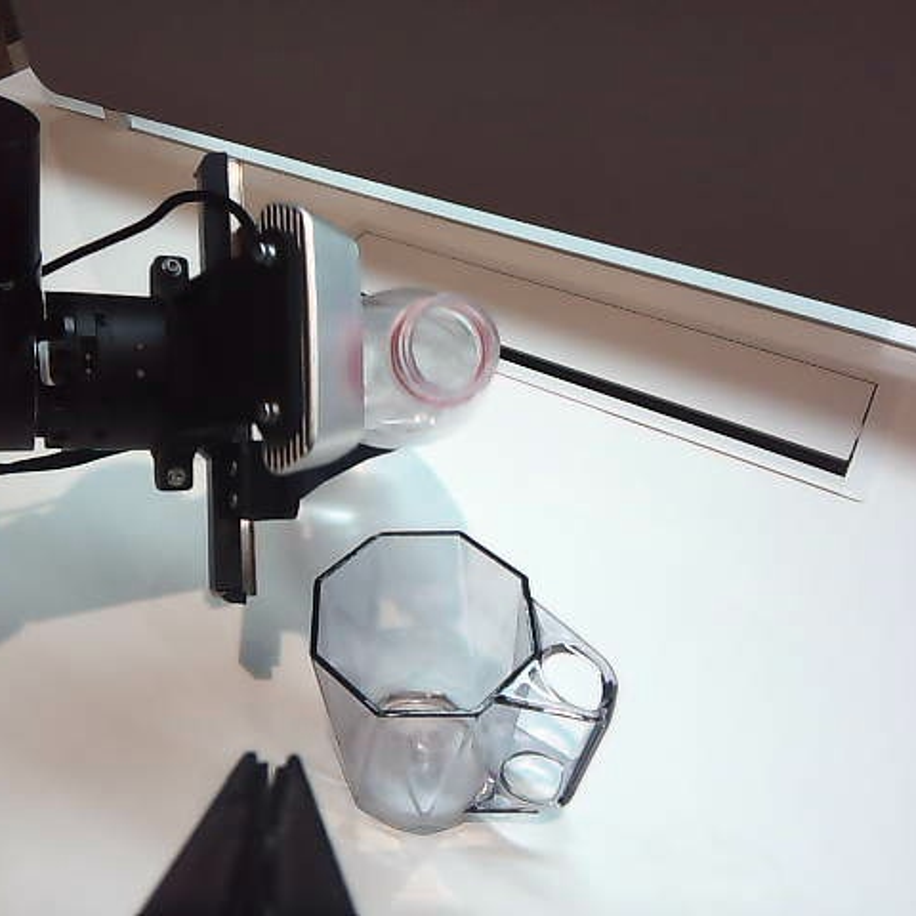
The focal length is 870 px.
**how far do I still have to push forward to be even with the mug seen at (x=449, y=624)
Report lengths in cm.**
20.1 cm

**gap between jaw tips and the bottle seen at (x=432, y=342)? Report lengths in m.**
0.185 m

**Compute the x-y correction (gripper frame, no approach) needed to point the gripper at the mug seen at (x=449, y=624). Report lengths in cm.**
right by 4.2 cm; down by 15.9 cm

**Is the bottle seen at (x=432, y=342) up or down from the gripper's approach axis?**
down

